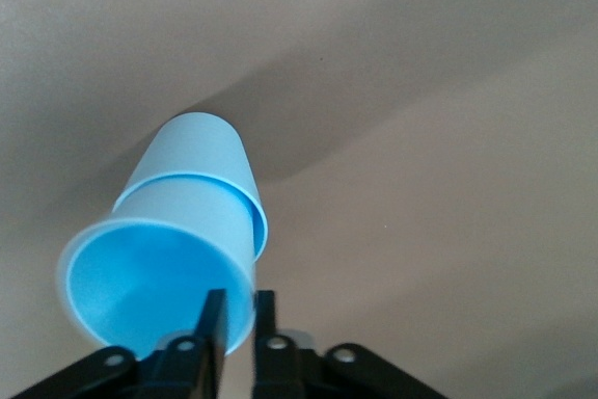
The cup near (x=205, y=239) within 11cm of the fingers' ends?
a: No
b: Yes
Answer: b
